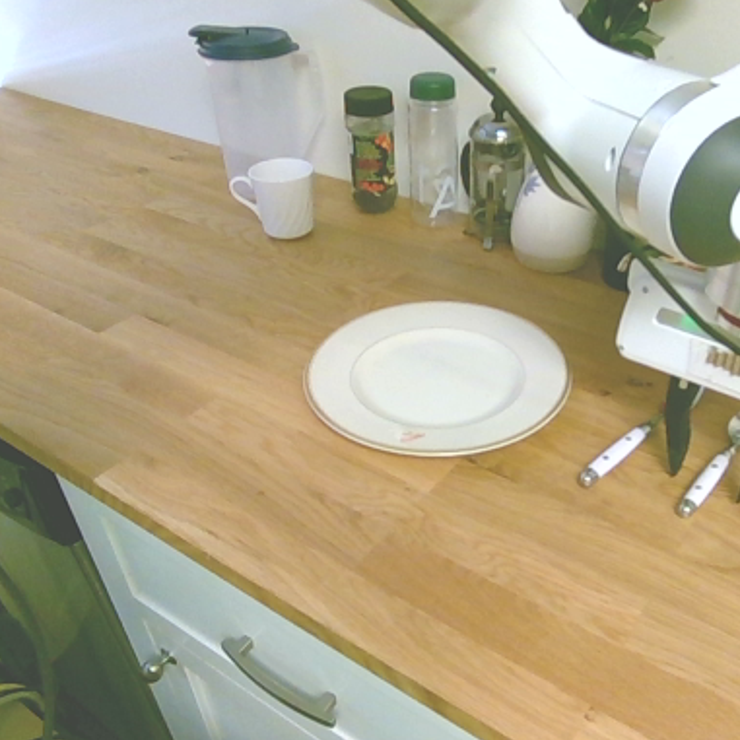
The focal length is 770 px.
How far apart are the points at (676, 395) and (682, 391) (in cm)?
0.7
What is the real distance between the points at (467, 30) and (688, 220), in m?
0.150
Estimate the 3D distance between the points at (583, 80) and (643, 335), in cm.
20.2
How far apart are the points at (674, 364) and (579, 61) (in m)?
0.234
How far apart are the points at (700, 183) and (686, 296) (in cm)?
16.8
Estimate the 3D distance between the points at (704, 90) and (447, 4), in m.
0.179
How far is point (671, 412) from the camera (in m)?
0.615
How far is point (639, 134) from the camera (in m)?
0.418
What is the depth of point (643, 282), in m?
0.568
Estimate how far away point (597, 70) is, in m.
0.458
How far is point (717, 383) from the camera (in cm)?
56.9
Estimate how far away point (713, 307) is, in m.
0.543
